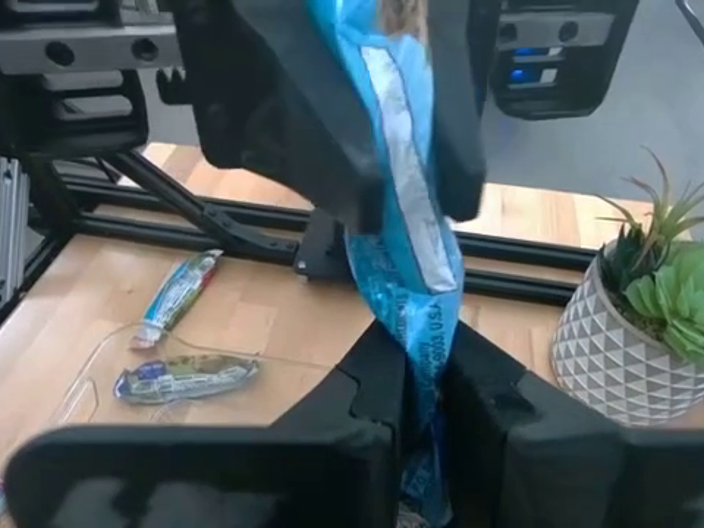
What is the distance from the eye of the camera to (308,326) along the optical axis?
50.2cm

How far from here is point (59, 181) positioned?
560 mm

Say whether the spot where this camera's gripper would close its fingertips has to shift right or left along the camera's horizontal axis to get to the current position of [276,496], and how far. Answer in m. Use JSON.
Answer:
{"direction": "left", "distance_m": 0.020}

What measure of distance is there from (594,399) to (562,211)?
0.908ft

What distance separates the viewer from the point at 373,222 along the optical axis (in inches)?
2.82

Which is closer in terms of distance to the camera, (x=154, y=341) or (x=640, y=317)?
(x=640, y=317)

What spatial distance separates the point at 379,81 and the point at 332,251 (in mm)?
460

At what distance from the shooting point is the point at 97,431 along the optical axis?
0.116 feet

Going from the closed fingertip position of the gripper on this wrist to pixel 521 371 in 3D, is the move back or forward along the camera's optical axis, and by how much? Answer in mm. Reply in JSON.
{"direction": "back", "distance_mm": 36}

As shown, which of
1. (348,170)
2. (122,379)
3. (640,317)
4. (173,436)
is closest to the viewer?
(173,436)

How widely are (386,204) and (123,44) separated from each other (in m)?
0.092

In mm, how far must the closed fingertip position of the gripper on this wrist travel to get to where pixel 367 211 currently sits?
48

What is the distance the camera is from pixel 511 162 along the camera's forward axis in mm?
2089

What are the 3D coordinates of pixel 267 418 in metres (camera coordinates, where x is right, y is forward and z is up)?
(-0.076, 0.433, -0.141)

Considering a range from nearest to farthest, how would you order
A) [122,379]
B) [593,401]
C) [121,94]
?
1. [121,94]
2. [593,401]
3. [122,379]

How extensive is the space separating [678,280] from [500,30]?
289mm

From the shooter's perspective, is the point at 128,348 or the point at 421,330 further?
the point at 128,348

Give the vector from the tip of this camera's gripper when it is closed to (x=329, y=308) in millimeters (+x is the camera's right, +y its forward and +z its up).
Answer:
(-39, 408, -30)

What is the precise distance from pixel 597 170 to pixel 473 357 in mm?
2293

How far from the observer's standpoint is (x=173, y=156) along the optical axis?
0.695 m

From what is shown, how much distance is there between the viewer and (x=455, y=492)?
3.24 inches

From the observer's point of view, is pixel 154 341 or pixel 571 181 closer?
pixel 154 341

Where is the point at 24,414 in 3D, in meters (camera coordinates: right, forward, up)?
(-0.304, 0.446, -0.140)

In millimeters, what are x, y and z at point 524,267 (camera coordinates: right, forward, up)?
(199, 535, -4)

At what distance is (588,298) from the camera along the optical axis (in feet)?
1.255

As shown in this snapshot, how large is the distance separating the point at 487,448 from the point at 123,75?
0.134m

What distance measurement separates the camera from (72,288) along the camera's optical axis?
0.547 meters
